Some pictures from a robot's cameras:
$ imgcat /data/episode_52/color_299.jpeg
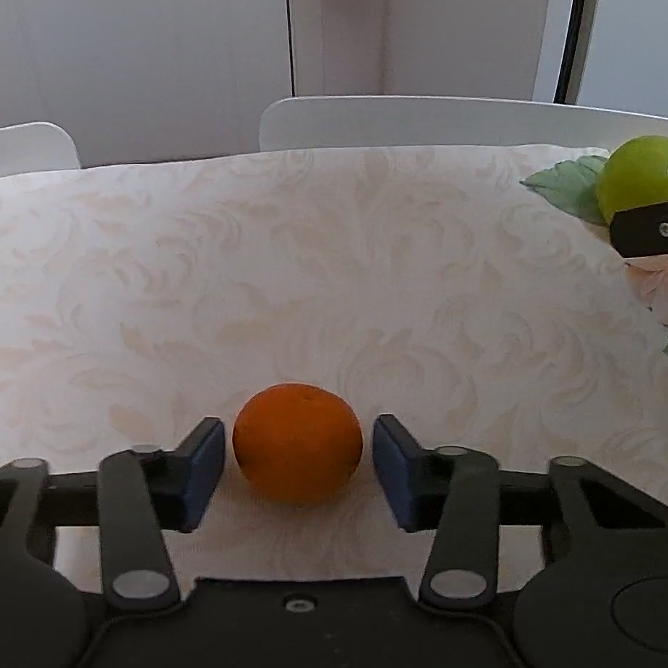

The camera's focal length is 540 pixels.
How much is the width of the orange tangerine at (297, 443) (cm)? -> about 3.4 centimetres
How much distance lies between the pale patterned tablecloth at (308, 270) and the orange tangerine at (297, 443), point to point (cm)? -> about 10.3 centimetres
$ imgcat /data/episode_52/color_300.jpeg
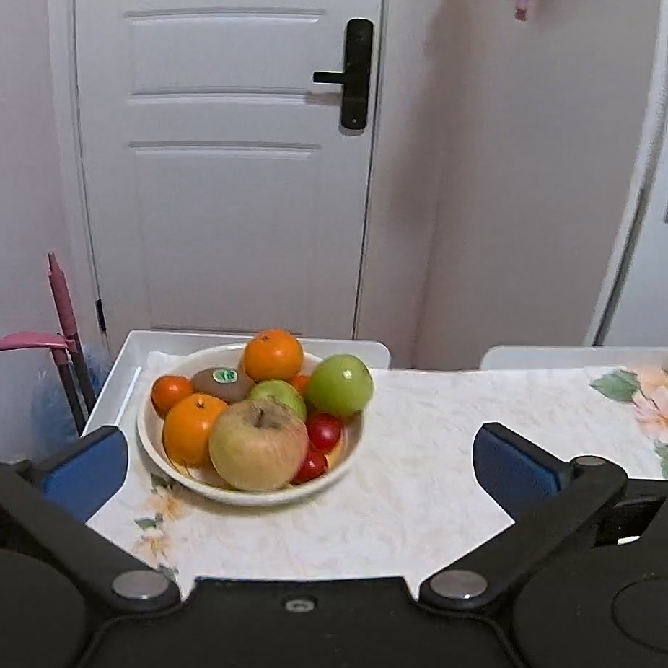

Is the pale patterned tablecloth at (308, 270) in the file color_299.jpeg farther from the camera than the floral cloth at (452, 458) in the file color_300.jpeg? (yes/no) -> no
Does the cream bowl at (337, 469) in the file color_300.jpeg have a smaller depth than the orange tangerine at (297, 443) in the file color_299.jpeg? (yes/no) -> no
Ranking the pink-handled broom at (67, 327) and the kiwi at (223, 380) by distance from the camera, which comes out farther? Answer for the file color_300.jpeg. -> the pink-handled broom
